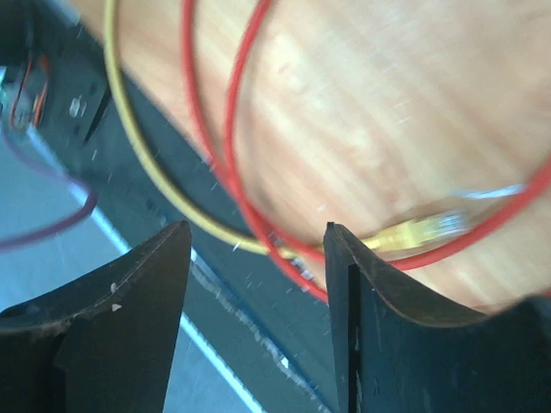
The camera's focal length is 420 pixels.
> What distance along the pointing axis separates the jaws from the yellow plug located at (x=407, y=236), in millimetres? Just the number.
35
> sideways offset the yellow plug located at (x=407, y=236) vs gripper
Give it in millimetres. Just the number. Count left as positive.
-77
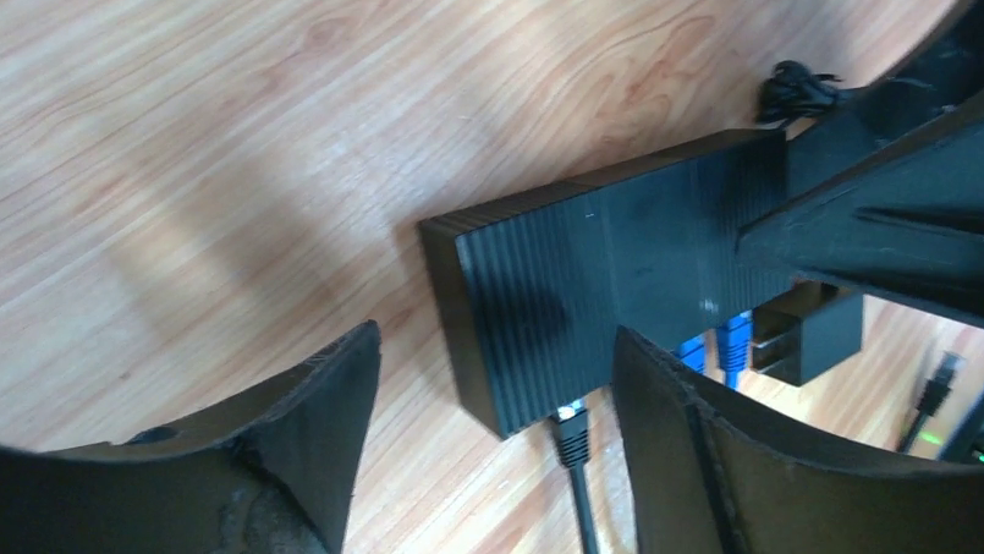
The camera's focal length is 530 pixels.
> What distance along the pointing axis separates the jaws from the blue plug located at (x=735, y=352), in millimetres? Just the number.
32
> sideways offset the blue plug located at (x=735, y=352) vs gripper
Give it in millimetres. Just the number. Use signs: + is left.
-102
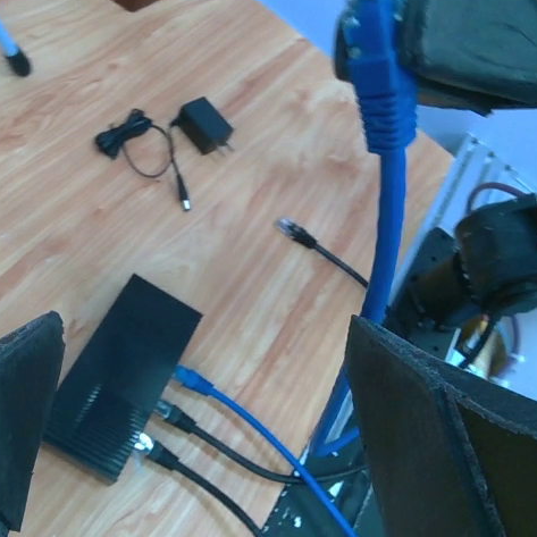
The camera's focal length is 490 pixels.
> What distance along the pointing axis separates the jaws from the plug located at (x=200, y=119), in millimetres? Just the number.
340
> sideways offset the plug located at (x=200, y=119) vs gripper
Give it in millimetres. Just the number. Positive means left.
7
